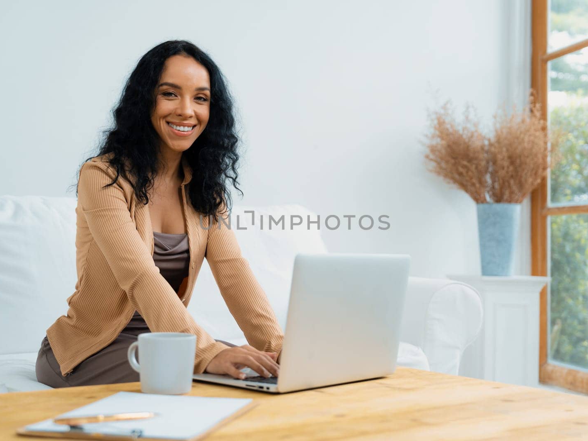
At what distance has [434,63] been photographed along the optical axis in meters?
3.18

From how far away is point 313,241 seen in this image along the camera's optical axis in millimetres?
2400

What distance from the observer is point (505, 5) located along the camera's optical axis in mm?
3378

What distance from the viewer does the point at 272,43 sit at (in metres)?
2.80

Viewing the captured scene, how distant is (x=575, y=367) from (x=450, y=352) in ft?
4.25

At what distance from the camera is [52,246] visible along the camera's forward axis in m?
1.88

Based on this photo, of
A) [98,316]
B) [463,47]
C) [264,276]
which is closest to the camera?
[98,316]

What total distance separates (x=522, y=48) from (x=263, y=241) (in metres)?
1.97

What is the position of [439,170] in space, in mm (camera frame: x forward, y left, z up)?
(3050, -693, 237)

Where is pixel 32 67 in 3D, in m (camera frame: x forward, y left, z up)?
(2.33, 0.95, 0.56)

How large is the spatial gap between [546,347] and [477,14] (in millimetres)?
1740

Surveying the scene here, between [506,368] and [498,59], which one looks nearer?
[506,368]

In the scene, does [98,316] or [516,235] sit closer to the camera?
[98,316]

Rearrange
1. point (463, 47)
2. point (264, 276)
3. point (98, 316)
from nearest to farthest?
1. point (98, 316)
2. point (264, 276)
3. point (463, 47)

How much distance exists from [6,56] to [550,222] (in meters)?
2.58

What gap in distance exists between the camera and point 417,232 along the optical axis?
312cm

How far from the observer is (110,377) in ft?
4.26

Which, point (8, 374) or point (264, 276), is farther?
point (264, 276)

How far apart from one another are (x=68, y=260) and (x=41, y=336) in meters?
0.24

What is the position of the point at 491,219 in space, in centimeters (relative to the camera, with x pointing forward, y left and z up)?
(294, -91, 1)

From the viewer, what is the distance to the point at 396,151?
308cm

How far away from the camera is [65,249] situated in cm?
189

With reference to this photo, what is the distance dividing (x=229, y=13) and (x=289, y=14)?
0.94ft
